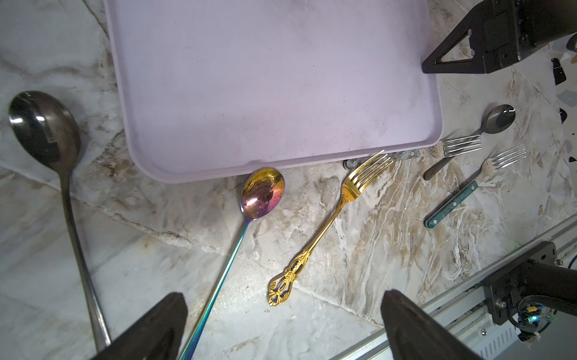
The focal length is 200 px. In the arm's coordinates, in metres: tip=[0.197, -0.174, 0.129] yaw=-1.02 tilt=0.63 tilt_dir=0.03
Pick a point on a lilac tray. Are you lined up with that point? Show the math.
Lilac tray: pixel (253, 84)
Where the gripper would land if it went straight down: (246, 246)
Offset right in the picture ≈ 0.005 m
Offset up in the picture ≈ 0.157 m
Picture right, in the arm's axes = (cos(yaw), sin(yaw)) = (cos(-1.02), sin(-1.02)) = (0.523, -0.852)
Picture up, in the arm's axes = (-sin(yaw), cos(yaw)) = (0.852, 0.523)
Move = offset right × picture right + offset up × picture up = 0.005 × (0.523, -0.852) + 0.157 × (0.852, 0.523) = (0.136, 0.078) m
New position = tip + move = (0.197, -0.174) + (0.136, 0.078) = (0.333, -0.096) m
Length of the move = √(0.136² + 0.078²) = 0.157 m
Lined up (within 0.02 m)? 0.157 ≥ 0.02, so no
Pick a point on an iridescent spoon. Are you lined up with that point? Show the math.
Iridescent spoon: pixel (263, 190)
Where the gripper would land if it went straight down: (246, 246)
Offset right in the picture ≈ 0.011 m
Offset up in the picture ≈ 0.052 m
Picture right, in the arm's axes = (cos(yaw), sin(yaw)) = (cos(-1.02), sin(-1.02)) = (0.523, -0.852)
Picture up, in the arm's axes = (-sin(yaw), cos(yaw)) = (0.852, 0.523)
Move = offset right × picture right + offset up × picture up = 0.011 × (0.523, -0.852) + 0.052 × (0.852, 0.523) = (0.050, 0.018) m
New position = tip + move = (0.197, -0.174) + (0.050, 0.018) = (0.247, -0.156) m
Length of the move = √(0.050² + 0.018²) = 0.053 m
Lined up (within 0.02 m)? 0.053 ≥ 0.02, so no
